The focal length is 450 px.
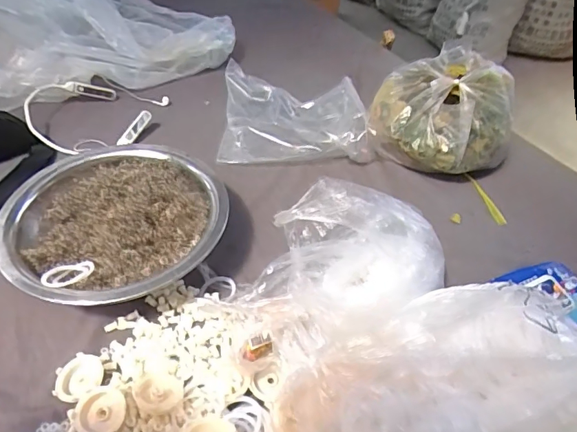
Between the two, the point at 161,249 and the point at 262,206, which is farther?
the point at 262,206

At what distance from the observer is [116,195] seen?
0.686 meters

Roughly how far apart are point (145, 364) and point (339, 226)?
0.991 feet

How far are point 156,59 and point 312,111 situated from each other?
374mm

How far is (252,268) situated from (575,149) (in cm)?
185.8

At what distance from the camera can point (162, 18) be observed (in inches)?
45.99

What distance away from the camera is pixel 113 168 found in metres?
0.715

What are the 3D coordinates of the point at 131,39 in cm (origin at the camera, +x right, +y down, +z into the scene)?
(-34.8, -39.2, 100.9)

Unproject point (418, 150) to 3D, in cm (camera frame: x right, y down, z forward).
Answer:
(24.1, -12.2, 84.2)

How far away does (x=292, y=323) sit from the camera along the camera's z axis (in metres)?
0.507

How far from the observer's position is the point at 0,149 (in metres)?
0.766

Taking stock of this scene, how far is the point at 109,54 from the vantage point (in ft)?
3.318

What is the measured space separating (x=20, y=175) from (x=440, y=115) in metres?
0.737

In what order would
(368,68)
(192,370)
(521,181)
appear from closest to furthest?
(192,370)
(521,181)
(368,68)

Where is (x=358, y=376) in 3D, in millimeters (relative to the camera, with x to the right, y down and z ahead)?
(70, 160, 452)

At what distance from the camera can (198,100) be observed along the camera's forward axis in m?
0.987

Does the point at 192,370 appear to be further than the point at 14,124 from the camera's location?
No

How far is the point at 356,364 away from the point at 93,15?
0.997m

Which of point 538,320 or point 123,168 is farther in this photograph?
point 123,168

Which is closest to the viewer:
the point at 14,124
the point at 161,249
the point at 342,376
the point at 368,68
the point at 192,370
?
the point at 342,376

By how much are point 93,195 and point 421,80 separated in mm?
629

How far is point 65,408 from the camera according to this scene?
1.671 ft

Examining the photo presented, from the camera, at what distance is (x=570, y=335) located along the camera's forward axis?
1.652 ft
